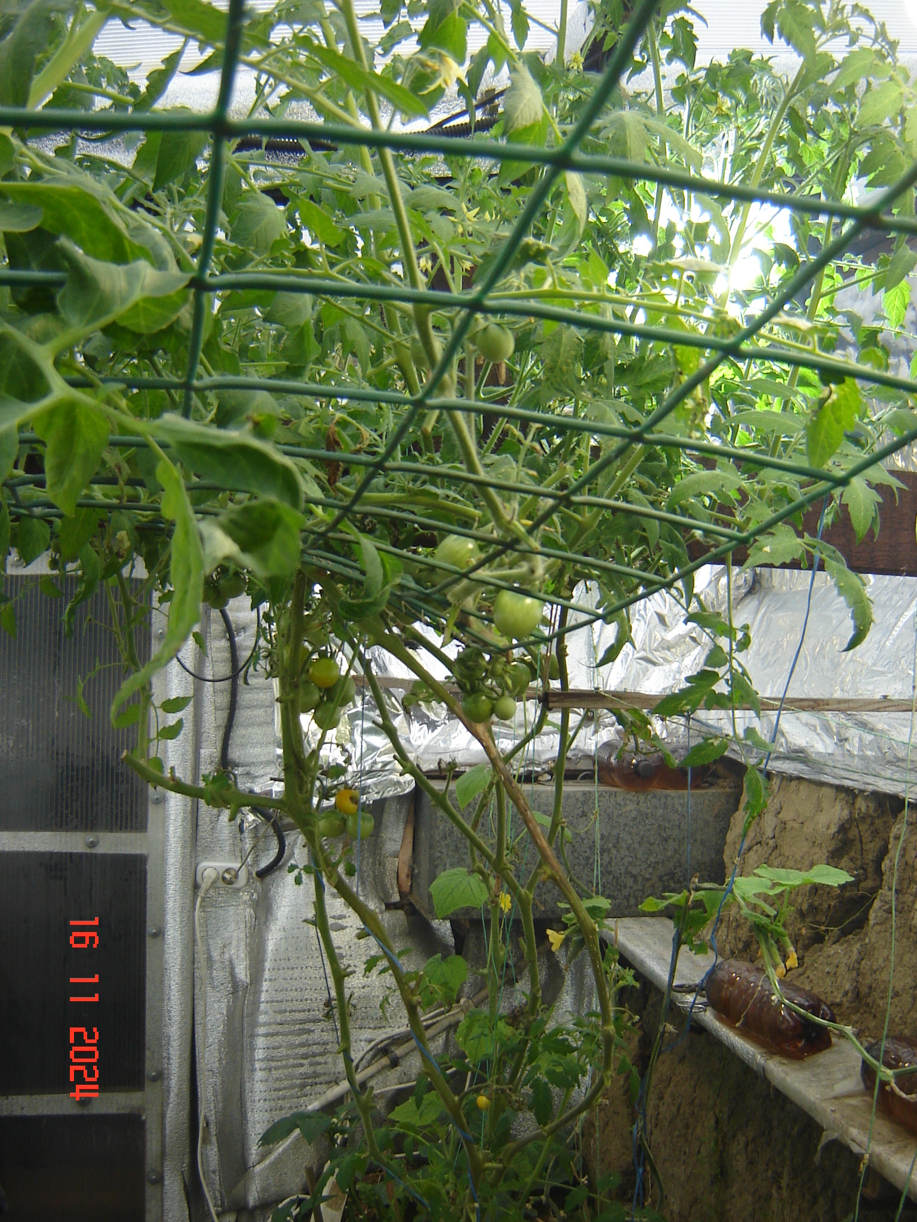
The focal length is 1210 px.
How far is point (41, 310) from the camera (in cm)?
75.3
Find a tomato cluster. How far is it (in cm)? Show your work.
Position in the image: (491, 683)
Opposite edges: (455, 661), (516, 699)
Size in the image = √((516 - 455)² + (699 - 661)²) = 72 px
Real size ≈ 7.5 cm
Distance from the camera = focal length · real size / size in the image = 1210 · 7.5 / 72 = 126.0 cm
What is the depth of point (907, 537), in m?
1.65
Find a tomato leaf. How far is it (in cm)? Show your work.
Position in the image: (177, 578)
Opposite edges: (114, 718), (180, 475)
Size in the image = √((180 - 114)² + (718 - 475)²) = 252 px
Real size ≈ 13.2 cm
Distance from the camera = focal length · real size / size in the image = 1210 · 13.2 / 252 = 63.4 cm
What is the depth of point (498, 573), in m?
0.99
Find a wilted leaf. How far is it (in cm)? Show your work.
Position in the image: (233, 459)
Opposite edges: (153, 423), (301, 490)
Size in the image = √((301 - 153)² + (490 - 423)²) = 162 px
Real size ≈ 8.9 cm
Distance from the camera = focal length · real size / size in the image = 1210 · 8.9 / 162 = 66.5 cm
